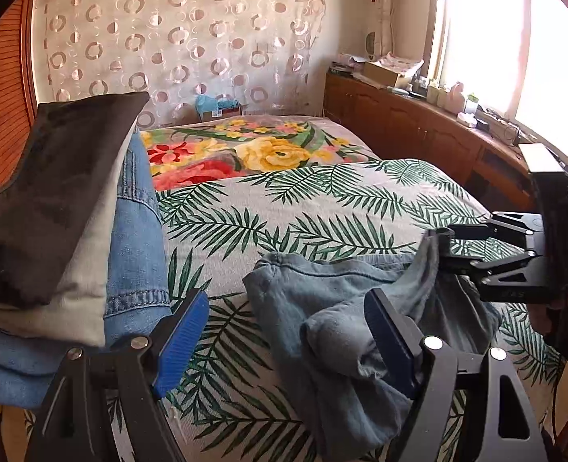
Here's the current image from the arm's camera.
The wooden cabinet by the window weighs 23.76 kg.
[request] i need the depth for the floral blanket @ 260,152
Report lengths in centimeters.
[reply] 96.4 centimeters.
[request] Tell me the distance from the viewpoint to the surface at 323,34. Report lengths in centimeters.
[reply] 159.2 centimeters.
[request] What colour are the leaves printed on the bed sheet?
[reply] Dark green
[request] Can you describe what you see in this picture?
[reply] I see grippers working with a piece of clothing on a bed, with a stack of folded clothes to the left and a wooden cabinet by the window.
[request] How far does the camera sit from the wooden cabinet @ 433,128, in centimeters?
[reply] 118.4 centimeters.
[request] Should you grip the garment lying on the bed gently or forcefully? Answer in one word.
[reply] Gently
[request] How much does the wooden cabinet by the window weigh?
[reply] 23.76 kg
